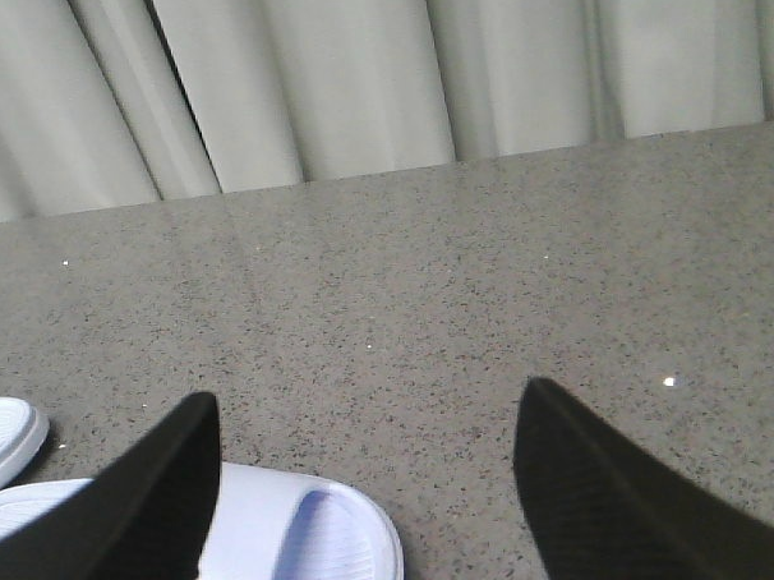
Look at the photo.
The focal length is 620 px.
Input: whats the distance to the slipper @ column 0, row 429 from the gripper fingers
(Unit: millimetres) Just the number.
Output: 357
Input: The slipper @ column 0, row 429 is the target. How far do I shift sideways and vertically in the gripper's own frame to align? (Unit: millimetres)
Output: left 223 / down 161
